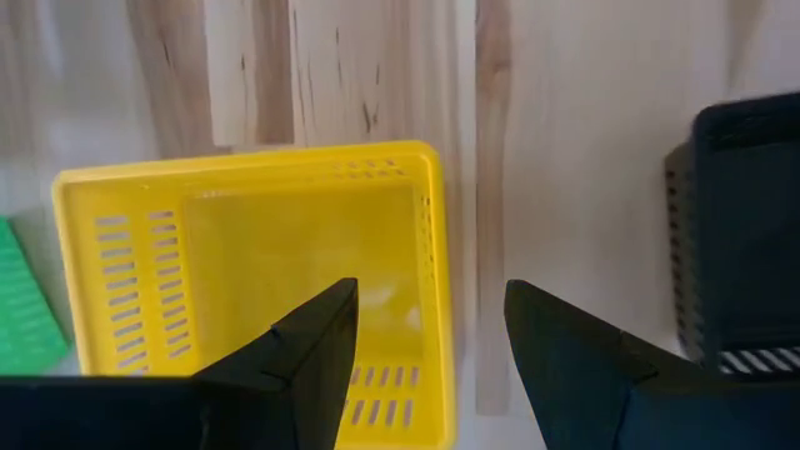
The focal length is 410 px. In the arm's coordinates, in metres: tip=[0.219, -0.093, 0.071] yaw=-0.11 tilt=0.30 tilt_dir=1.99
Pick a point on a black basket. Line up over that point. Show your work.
Black basket: pixel (731, 175)
Going straight down, the gripper lands at: (446, 276)
Gap right in the picture ≈ 0.118 m
Gap up in the picture ≈ 0.035 m
Picture right, in the arm's axes = (cos(yaw), sin(yaw)) = (cos(-0.11), sin(-0.11)) = (0.994, -0.110)
Picture up, in the arm's axes = (-sin(yaw), cos(yaw)) = (0.110, 0.994)
Move = gap right × picture right + gap up × picture up = 0.118 × (0.994, -0.110) + 0.035 × (0.110, 0.994) = (0.121, 0.022) m
New position = tip + move = (0.219, -0.093) + (0.121, 0.022) = (0.340, -0.071) m
Distance to move = √(0.121² + 0.022²) = 0.123 m
Lined up before moving (within 0.02 m)? 0.123 ≥ 0.02, so no
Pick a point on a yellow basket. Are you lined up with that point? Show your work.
Yellow basket: pixel (209, 239)
Going straight down, the gripper lands at: (446, 276)
Gap right in the picture ≈ -0.126 m
Gap up in the picture ≈ 0.005 m
Picture right, in the arm's axes = (cos(yaw), sin(yaw)) = (cos(-0.11), sin(-0.11)) = (0.994, -0.110)
Picture up, in the arm's axes = (-sin(yaw), cos(yaw)) = (0.110, 0.994)
Move = gap right × picture right + gap up × picture up = -0.126 × (0.994, -0.110) + 0.005 × (0.110, 0.994) = (-0.125, 0.019) m
New position = tip + move = (0.219, -0.093) + (-0.125, 0.019) = (0.094, -0.074) m
Distance to move = √((-0.125)² + 0.019²) = 0.126 m
Lined up (within 0.02 m)? 0.126 ≥ 0.02, so no
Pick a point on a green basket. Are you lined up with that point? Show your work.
Green basket: pixel (31, 338)
Going straight down, the gripper lands at: (446, 276)
Gap right in the picture ≈ -0.221 m
Gap up in the picture ≈ -0.048 m
Picture right, in the arm's axes = (cos(yaw), sin(yaw)) = (cos(-0.11), sin(-0.11)) = (0.994, -0.110)
Picture up, in the arm's axes = (-sin(yaw), cos(yaw)) = (0.110, 0.994)
Move = gap right × picture right + gap up × picture up = -0.221 × (0.994, -0.110) + (-0.048) × (0.110, 0.994) = (-0.225, -0.023) m
New position = tip + move = (0.219, -0.093) + (-0.225, -0.023) = (-0.006, -0.116) m
Distance to move = √((-0.225)² + (-0.023)²) = 0.226 m
Lined up (within 0.02 m)? 0.226 ≥ 0.02, so no
